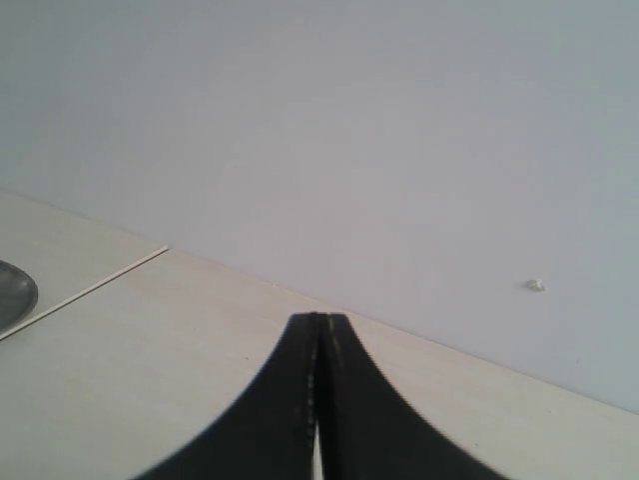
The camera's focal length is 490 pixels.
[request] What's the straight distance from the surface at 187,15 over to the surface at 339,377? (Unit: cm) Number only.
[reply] 63.8
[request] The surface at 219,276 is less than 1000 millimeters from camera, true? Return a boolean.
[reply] True
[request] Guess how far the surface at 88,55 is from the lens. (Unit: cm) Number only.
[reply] 68.7
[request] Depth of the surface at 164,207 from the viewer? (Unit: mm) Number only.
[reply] 737
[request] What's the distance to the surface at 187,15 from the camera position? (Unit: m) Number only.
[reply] 0.631
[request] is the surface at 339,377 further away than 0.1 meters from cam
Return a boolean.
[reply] False
